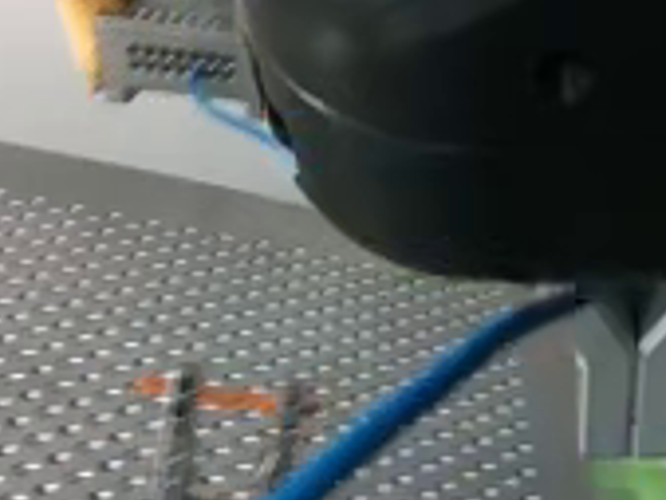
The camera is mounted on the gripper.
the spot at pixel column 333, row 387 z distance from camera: 58.8 cm
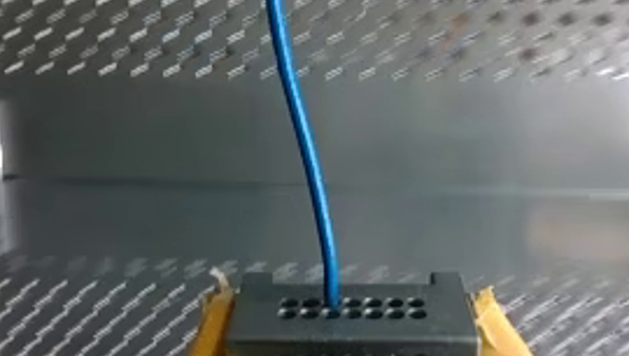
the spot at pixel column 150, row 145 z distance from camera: 44.6 cm
